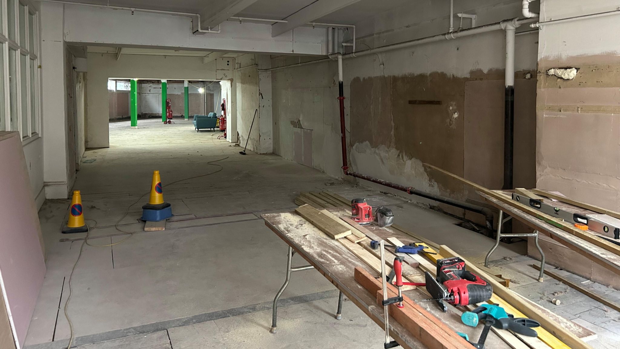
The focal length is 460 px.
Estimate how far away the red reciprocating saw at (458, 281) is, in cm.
166.7
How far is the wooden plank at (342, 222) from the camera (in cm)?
266.8
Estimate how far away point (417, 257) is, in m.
2.082
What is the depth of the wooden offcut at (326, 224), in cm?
273.2
